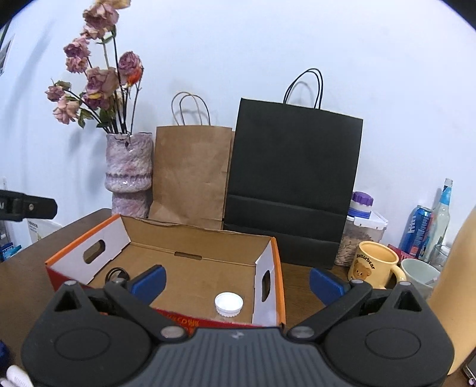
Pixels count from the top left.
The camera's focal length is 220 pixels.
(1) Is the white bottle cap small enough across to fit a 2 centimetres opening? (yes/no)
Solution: No.
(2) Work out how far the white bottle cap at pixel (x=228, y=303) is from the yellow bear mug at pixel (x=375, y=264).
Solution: 27.2 centimetres.
